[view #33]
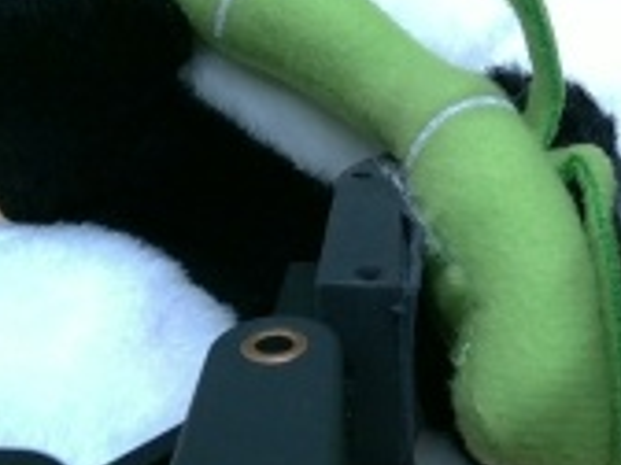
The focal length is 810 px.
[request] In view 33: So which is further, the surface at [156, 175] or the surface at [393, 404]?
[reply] The surface at [156, 175]
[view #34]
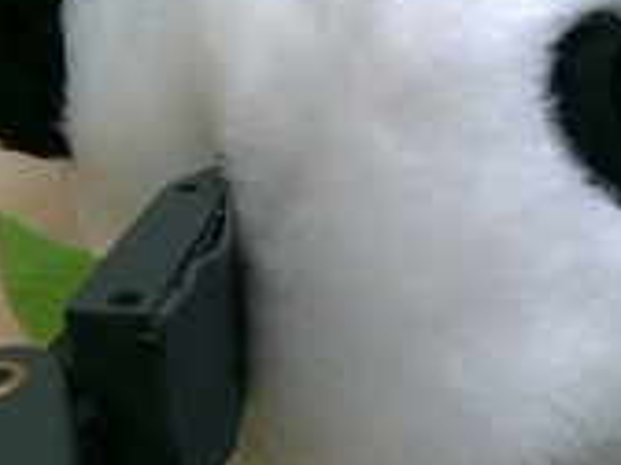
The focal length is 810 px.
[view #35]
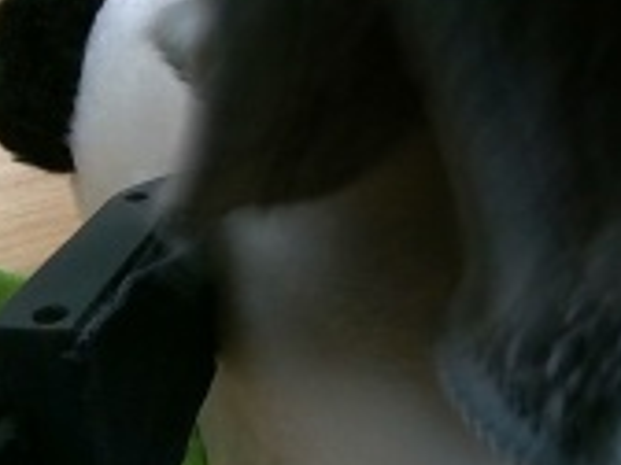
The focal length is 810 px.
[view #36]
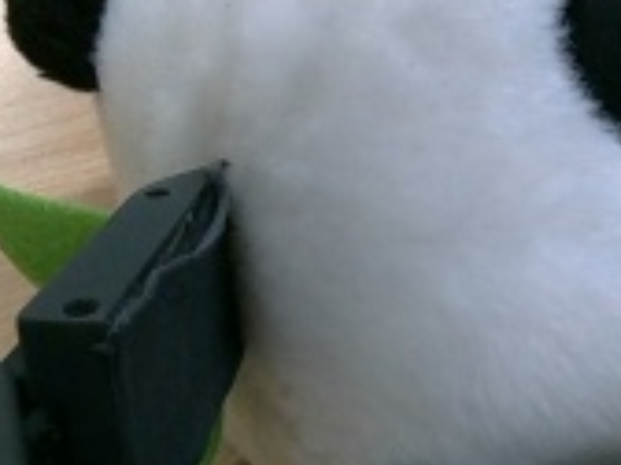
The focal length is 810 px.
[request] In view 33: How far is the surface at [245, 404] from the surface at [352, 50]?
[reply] 0.052 meters
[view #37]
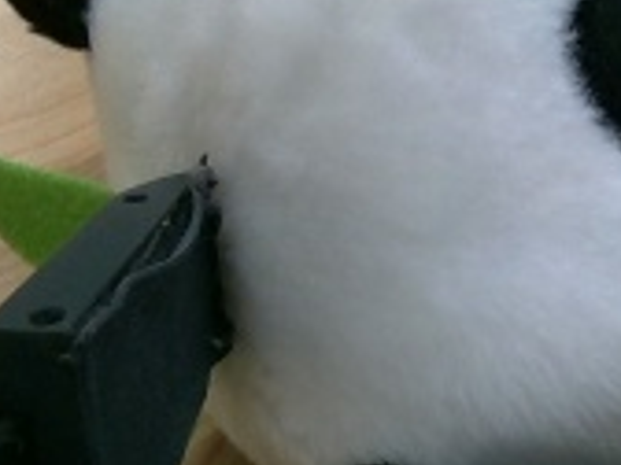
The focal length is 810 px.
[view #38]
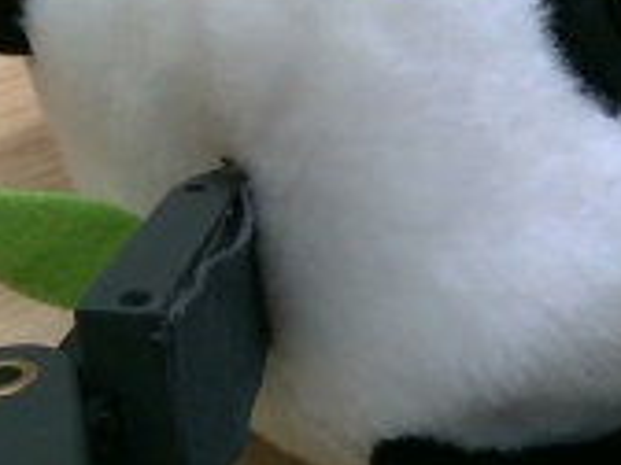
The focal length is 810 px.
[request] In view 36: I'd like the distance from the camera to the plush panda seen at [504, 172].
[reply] 0.084 meters
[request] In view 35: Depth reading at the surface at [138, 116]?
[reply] 0.103 meters
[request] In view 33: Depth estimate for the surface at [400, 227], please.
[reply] 0.088 meters
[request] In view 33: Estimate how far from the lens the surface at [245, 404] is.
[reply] 0.066 meters
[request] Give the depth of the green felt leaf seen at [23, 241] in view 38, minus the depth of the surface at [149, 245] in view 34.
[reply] 0.040 meters
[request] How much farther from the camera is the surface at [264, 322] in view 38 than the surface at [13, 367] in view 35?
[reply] 0.026 meters
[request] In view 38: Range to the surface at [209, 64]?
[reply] 0.103 meters
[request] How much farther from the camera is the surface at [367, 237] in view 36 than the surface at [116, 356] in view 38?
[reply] 0.020 meters
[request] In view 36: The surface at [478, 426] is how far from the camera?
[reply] 0.079 meters
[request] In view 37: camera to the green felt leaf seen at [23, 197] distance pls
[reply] 0.122 meters
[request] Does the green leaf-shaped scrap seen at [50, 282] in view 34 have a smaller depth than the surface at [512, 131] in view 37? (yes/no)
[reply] No
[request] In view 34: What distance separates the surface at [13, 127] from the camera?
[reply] 0.111 meters
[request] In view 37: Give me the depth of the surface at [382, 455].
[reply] 0.092 meters
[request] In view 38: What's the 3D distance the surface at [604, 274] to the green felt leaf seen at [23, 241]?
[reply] 0.079 meters
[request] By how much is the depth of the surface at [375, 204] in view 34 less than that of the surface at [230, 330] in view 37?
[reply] 0.024 meters
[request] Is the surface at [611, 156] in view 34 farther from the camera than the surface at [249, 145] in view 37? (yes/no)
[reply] No
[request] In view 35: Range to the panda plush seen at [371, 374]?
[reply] 0.081 meters
